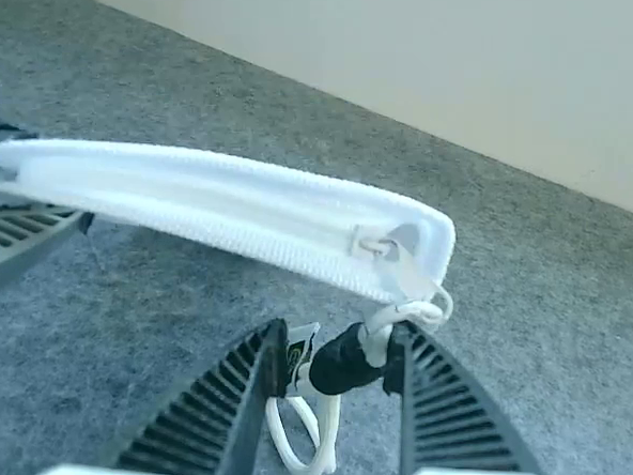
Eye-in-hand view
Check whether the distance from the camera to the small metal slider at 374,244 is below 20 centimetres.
yes
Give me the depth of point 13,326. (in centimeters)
23.5 centimetres
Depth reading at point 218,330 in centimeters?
25.8 centimetres
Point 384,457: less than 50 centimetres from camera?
yes
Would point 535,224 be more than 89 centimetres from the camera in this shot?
no
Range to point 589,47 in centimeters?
38.0 centimetres
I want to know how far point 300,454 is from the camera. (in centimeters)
21.9 centimetres
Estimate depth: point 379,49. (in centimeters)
43.5 centimetres
